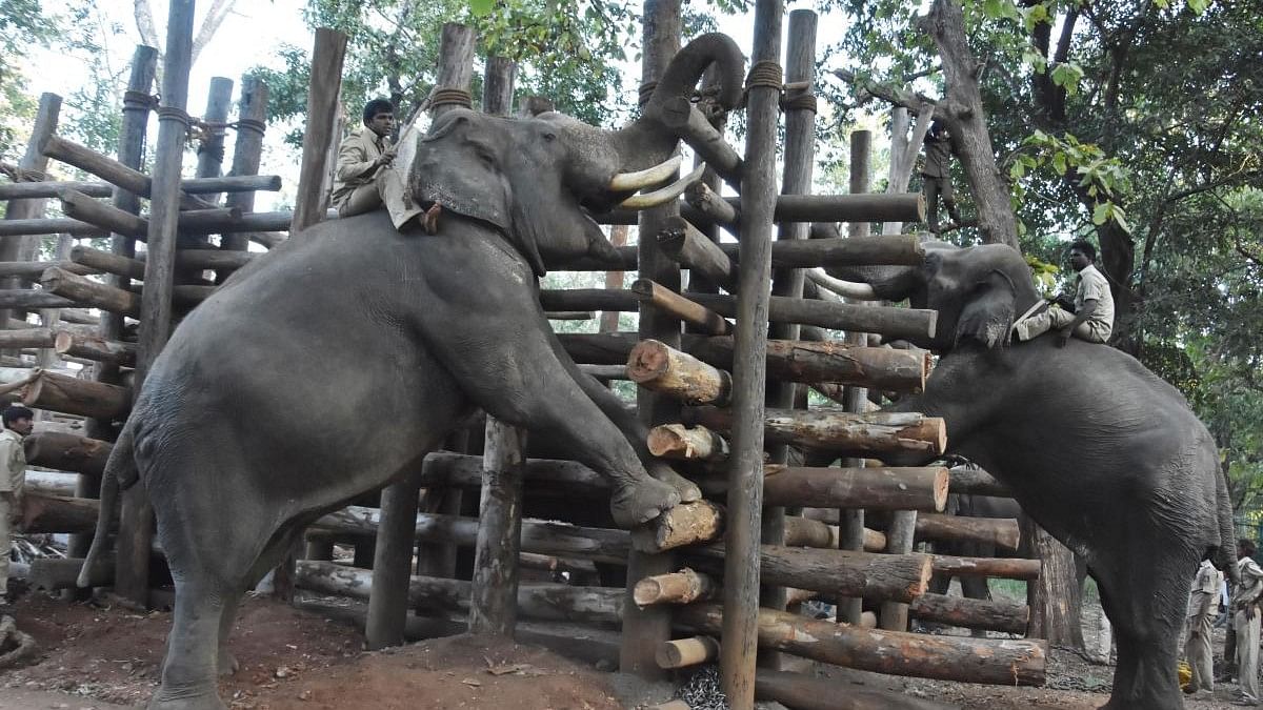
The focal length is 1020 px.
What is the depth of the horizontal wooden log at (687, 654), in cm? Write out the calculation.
Edge pixels: (655, 657), (719, 647)
True span ≈ 32.0 cm
Apparent span = sqrt((719 - 655)^2 + (657 - 647)^2) = 65 px
Depth = focal length * true span / apparent span = 1020 * 32.0 / 65 = 502.2 cm
